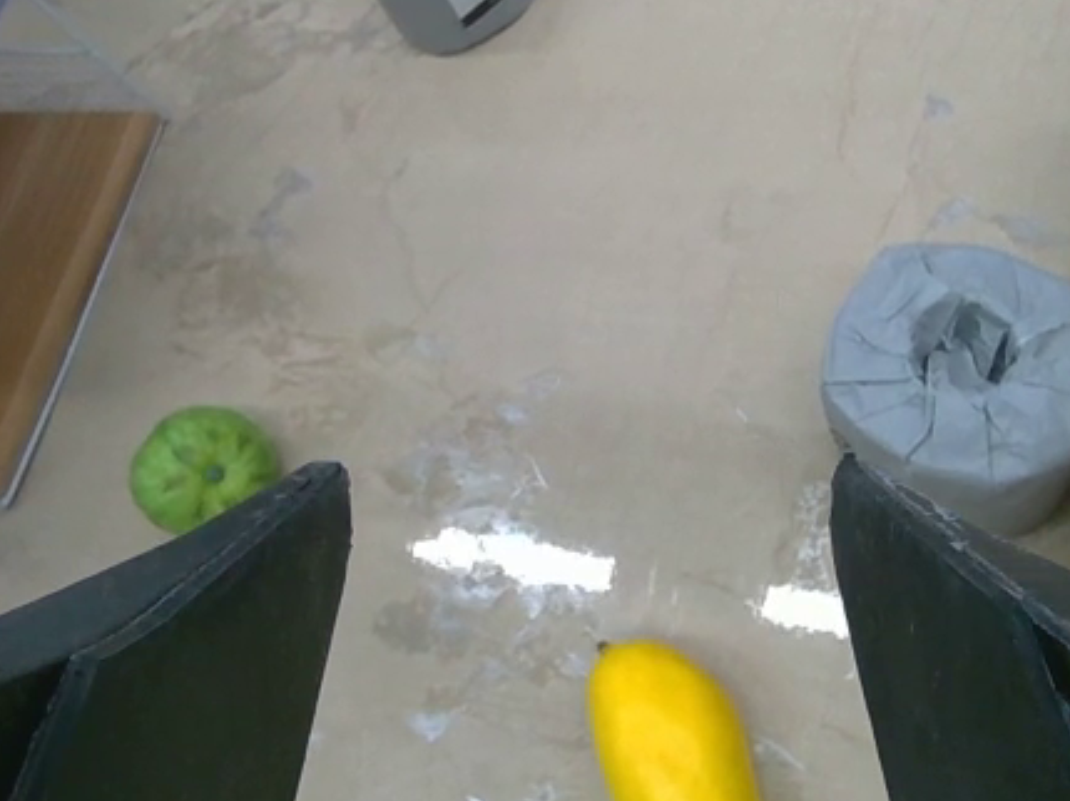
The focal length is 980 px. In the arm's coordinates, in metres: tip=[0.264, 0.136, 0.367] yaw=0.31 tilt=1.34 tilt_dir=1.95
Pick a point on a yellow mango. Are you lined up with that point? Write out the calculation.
Yellow mango: pixel (688, 767)
Going straight down, the gripper lands at: (796, 721)
Gap right in the picture ~ -0.042 m
Gap up in the picture ~ -0.022 m
Picture right, in the arm's axes = (cos(yaw), sin(yaw)) = (cos(0.31), sin(0.31)) = (0.952, 0.305)
Picture up, in the arm's axes = (-sin(yaw), cos(yaw)) = (-0.305, 0.952)
Move = gap right * picture right + gap up * picture up = -0.042 * (0.952, 0.305) + (-0.022) * (-0.305, 0.952) = (-0.033, -0.034) m
New position = tip + move = (0.264, 0.136) + (-0.033, -0.034) = (0.231, 0.102) m
Distance to move = sqrt((-0.033)**2 + (-0.034)**2) = 0.047 m
Lined up (within 0.02 m)? 0.047 >= 0.02, so no
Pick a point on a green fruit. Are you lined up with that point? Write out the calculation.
Green fruit: pixel (207, 468)
Going straight down, the gripper lands at: (796, 721)
Gap right in the picture ~ -0.293 m
Gap up in the picture ~ 0.127 m
Picture right, in the arm's axes = (cos(yaw), sin(yaw)) = (cos(0.31), sin(0.31)) = (0.952, 0.305)
Picture up, in the arm's axes = (-sin(yaw), cos(yaw)) = (-0.305, 0.952)
Move = gap right * picture right + gap up * picture up = -0.293 * (0.952, 0.305) + 0.127 * (-0.305, 0.952) = (-0.318, 0.032) m
New position = tip + move = (0.264, 0.136) + (-0.318, 0.032) = (-0.054, 0.168) m
Distance to move = sqrt((-0.318)**2 + 0.032**2) = 0.320 m
Lined up (within 0.02 m)? 0.320 >= 0.02, so no
